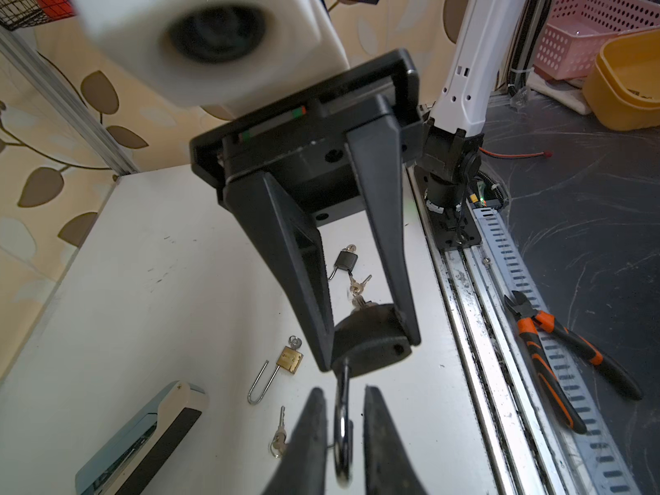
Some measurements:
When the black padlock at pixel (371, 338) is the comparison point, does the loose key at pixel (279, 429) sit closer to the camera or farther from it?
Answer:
farther
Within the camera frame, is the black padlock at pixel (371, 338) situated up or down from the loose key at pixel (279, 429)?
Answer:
up
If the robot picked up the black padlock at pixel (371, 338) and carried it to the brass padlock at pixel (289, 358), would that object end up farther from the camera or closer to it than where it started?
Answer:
farther
